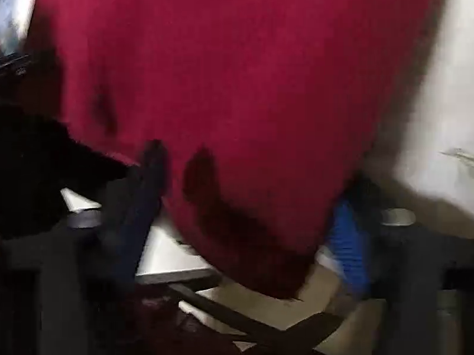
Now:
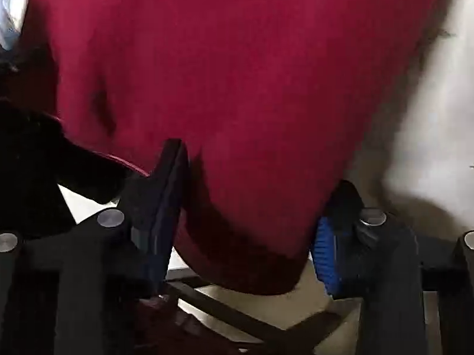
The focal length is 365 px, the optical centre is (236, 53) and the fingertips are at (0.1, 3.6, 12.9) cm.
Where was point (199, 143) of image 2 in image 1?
[194, 141]
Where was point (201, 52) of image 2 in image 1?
[200, 55]
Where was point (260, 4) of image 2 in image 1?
[255, 4]
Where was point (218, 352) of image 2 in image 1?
[218, 353]
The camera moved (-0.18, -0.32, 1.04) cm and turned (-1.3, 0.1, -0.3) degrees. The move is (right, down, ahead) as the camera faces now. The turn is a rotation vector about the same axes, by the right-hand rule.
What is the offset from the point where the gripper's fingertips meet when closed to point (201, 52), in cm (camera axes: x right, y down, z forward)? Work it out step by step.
Match in image 1: (200, 55)
Lens distortion: small
With the camera's turn undone = (200, 55) rotated by (1.3, -0.1, 0.3) degrees = (199, 47)
Disparity in y = 47 − 52 = -5 px, too small to triangulate
Depth by eye ≈ 12.6 cm
Right of the camera = (x − centre x) × depth / focal length = (201 − 236) × 12.6 / 365 = -1.2 cm
Down from the camera = (y − centre y) × depth / focal length = (52 − 53) × 12.6 / 365 = 0.0 cm
Offset = (right, down, depth) − fingertips = (-1.2, 0.0, 12.6) − (0.1, 3.6, 12.9) = (-1.3, -3.6, -0.3) cm
Would closing now pinch that exact spot? no
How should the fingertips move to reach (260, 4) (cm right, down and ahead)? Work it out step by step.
Match in image 1: (255, 4)
Lens distortion: small
With the camera's turn undone = (255, 4) rotated by (1.3, -0.1, 0.3) degrees = (255, -4)
Disparity in y = -4 − 4 = -8 px, too small to triangulate
Depth by eye ≈ 11.5 cm
Right of the camera = (x − centre x) × depth / focal length = (260 − 236) × 11.5 / 365 = 0.8 cm
Down from the camera = (y − centre y) × depth / focal length = (4 − 53) × 11.5 / 365 = -1.5 cm
Offset = (right, down, depth) − fingertips = (0.8, -1.5, 11.5) − (0.1, 3.6, 12.9) = (0.7, -5.1, -1.4) cm
Would closing now pinch that exact spot? no
